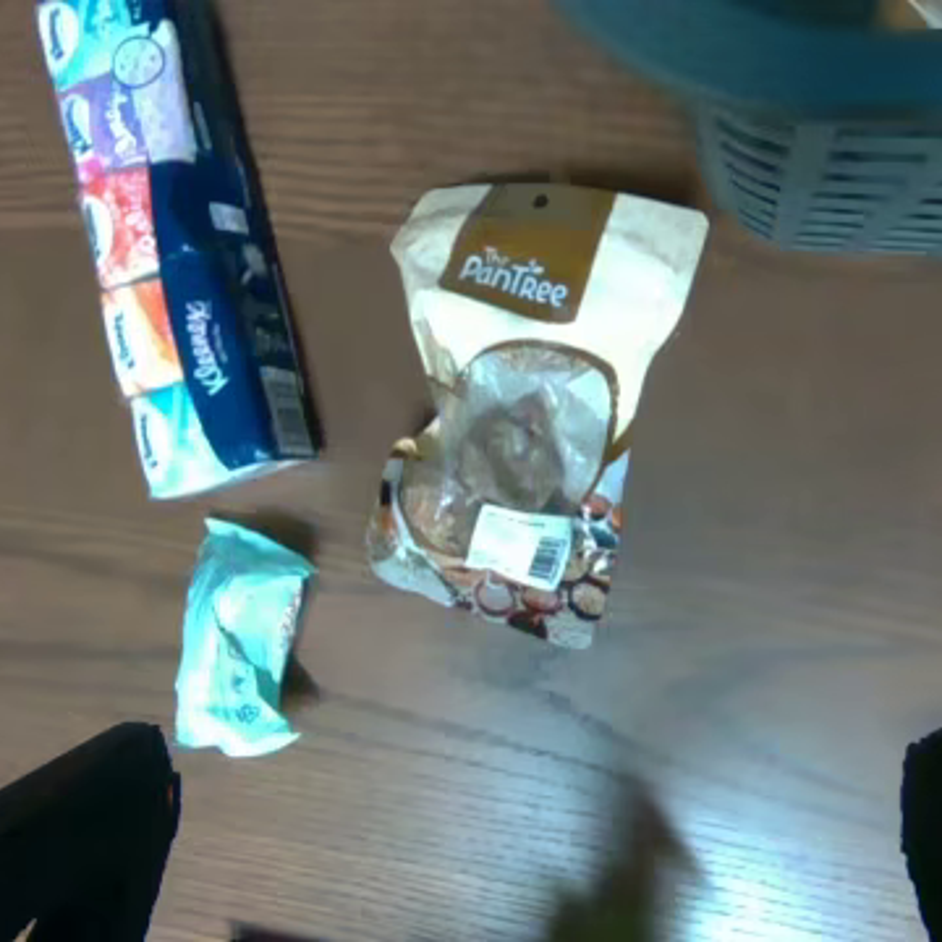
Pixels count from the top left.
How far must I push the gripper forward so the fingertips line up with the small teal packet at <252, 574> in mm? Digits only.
285
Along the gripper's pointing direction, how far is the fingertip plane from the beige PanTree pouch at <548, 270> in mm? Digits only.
320
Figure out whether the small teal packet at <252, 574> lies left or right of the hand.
left
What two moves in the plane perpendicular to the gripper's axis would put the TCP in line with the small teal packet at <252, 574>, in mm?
left by 140; down by 159
